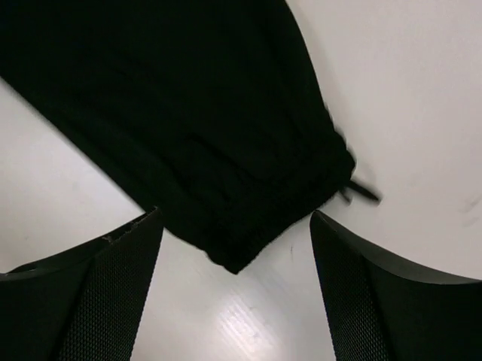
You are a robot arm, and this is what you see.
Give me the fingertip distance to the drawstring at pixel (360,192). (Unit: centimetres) 18.9 cm.
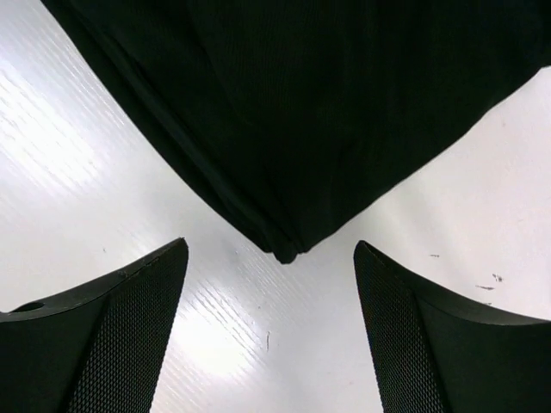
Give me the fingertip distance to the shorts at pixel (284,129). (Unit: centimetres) 6.3 cm.
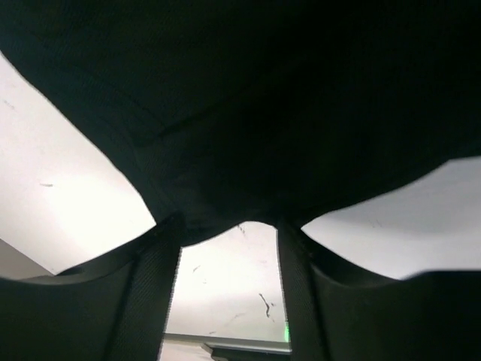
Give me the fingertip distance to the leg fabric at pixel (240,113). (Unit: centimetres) 5.3 cm.
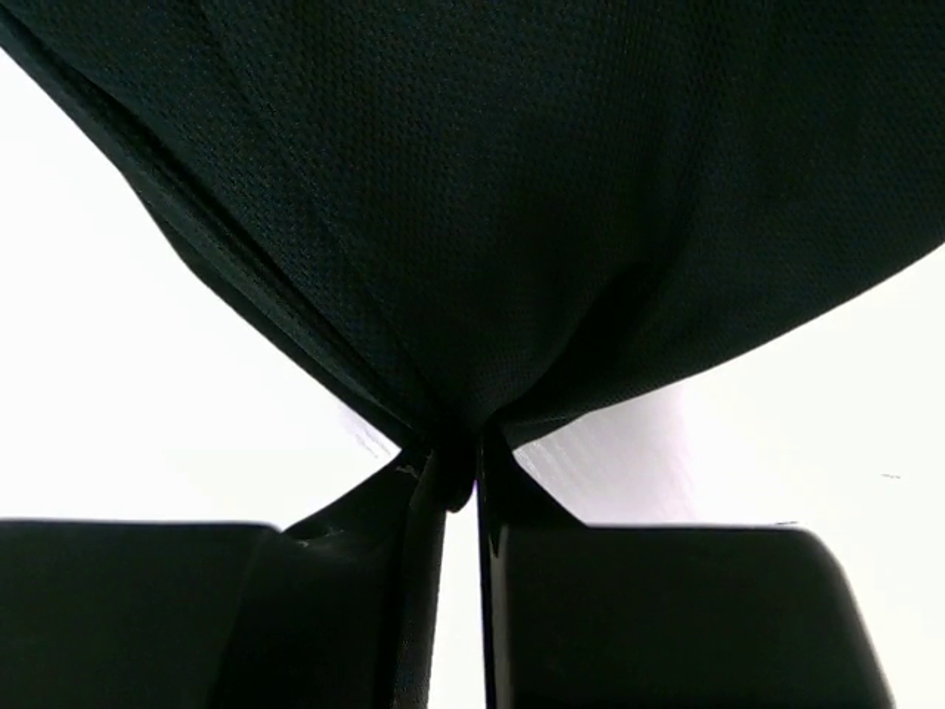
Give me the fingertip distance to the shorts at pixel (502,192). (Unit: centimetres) 6.1 cm.
